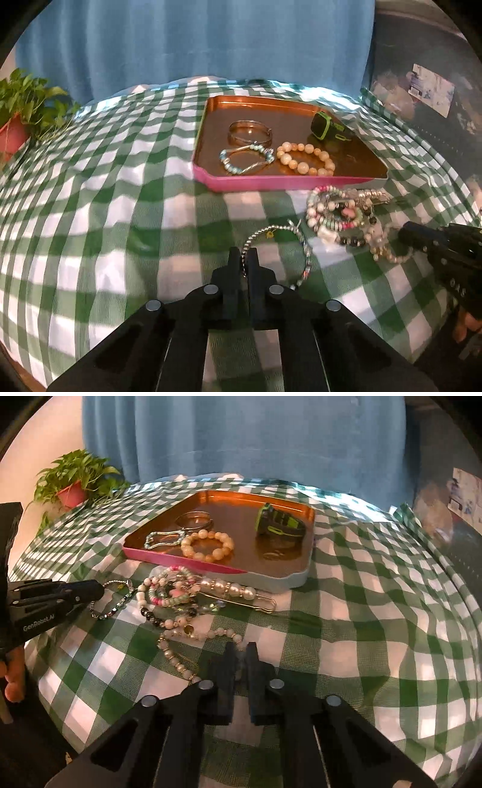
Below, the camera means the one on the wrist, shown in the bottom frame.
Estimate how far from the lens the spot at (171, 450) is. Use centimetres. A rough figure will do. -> 47 cm
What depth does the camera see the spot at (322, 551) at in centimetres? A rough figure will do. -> 22 cm
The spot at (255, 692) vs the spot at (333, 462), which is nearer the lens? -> The spot at (255, 692)
